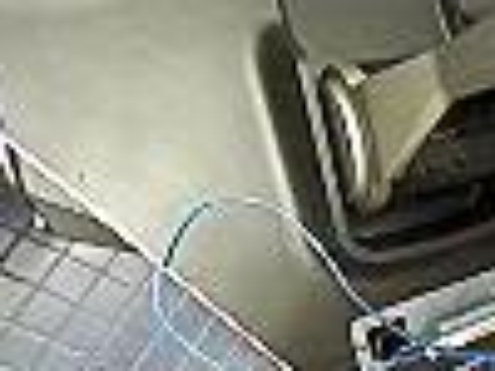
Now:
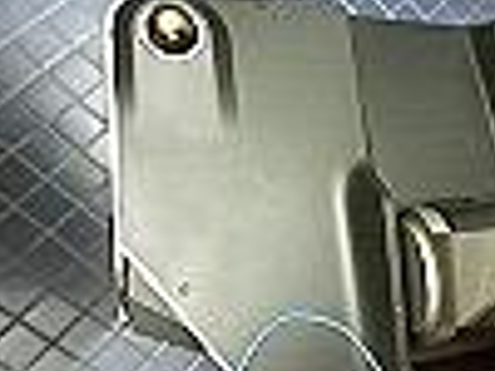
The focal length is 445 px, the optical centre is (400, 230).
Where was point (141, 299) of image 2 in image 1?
[44, 195]
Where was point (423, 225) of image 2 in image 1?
[340, 79]
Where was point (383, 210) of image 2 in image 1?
[299, 71]
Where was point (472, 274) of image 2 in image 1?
[390, 120]
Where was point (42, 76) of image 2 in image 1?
out of view
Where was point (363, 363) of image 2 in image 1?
[303, 243]
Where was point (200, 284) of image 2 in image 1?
[104, 171]
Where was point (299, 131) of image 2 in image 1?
out of view
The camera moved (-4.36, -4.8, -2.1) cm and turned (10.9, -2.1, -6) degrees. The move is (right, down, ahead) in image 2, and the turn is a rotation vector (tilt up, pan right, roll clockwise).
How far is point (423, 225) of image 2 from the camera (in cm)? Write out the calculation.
Match in image 1: (340, 79)
Lens distortion: small
Without the rotation = (340, 79) rotated by (-10.9, 2.1, 6) degrees = (370, 165)
Shift in y = 165 - 225 = -60 px
Pixels from centre = 165 - 230 = -65 px
Depth = (focal length · move down - pixels from centre · move ahead) / shift = (445 · (-4.8) - (-65) · (-2.1)) / (-60) = (-2136 - 136.5) / (-60) = -2272.5 / (-60) = 37.9 cm
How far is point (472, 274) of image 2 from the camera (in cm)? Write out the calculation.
Match in image 1: (390, 120)
Lens distortion: small
Without the rotation = (390, 120) rotated by (-10.9, 2.1, 6) degrees = (413, 207)
Shift in y = 207 - 274 = -67 px
Pixels from centre = 207 - 230 = -23 px
Depth = (focal length · move down - pixels from centre · move ahead) / shift = (445 · (-4.8) - (-23) · (-2.1)) / (-67) = (-2136 - 48.3) / (-67) = -2184.3 / (-67) = 32.6 cm
